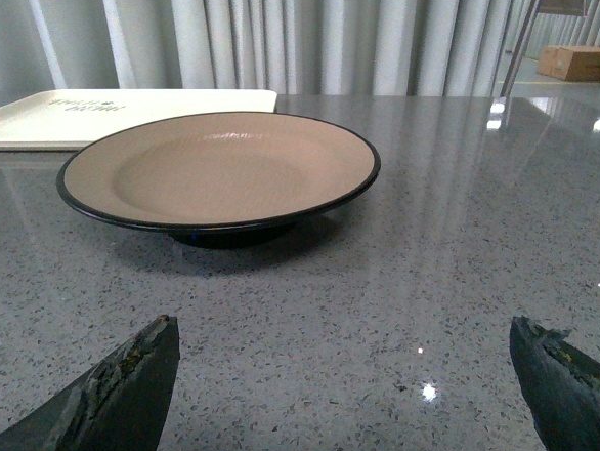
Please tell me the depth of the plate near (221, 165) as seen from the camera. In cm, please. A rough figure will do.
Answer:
Roughly 36 cm from the viewpoint.
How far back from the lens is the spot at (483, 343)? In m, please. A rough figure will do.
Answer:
It's 0.20 m away.
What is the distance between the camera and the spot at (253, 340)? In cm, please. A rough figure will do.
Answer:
That's 20 cm.
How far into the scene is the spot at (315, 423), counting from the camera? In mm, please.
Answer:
Somewhere near 162 mm.
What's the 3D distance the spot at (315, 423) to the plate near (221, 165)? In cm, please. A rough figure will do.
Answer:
That's roughly 25 cm.
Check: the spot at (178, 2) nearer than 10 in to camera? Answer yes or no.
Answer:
no
